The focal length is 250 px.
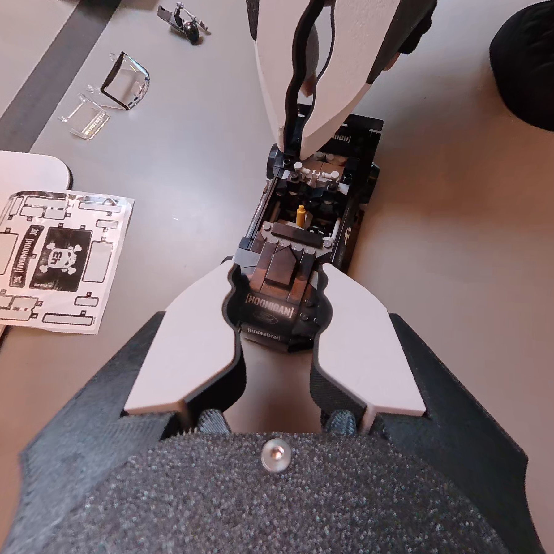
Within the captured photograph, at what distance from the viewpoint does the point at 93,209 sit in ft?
0.657

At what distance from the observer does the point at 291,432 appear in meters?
0.148

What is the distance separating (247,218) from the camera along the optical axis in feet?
0.638

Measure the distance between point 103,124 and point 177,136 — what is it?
73mm

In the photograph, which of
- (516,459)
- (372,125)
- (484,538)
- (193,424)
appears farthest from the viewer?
(372,125)

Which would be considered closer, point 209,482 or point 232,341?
point 209,482

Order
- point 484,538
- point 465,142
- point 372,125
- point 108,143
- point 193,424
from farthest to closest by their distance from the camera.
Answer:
point 108,143 → point 465,142 → point 372,125 → point 193,424 → point 484,538

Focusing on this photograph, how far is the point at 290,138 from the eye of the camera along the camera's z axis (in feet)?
0.545

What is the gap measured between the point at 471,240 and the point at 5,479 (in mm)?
339

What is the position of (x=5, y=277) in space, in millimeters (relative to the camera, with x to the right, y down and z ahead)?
(-194, 1, 182)

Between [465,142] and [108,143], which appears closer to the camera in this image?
[465,142]

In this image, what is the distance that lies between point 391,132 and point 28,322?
30.7 cm

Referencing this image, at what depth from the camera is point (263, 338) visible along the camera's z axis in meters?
0.148

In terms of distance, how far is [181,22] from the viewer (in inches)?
9.75

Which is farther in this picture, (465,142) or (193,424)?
(465,142)

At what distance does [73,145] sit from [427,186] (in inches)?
11.91

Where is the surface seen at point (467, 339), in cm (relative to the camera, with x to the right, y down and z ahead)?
(12.3, 4.1, 15.7)

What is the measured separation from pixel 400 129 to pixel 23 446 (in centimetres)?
35.0

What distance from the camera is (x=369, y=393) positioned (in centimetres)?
6.4

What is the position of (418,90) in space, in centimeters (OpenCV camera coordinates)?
(12.4, -16.2, 22.0)

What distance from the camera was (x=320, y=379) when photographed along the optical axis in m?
0.069

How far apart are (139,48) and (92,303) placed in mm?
261

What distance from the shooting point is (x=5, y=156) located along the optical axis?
0.223 metres
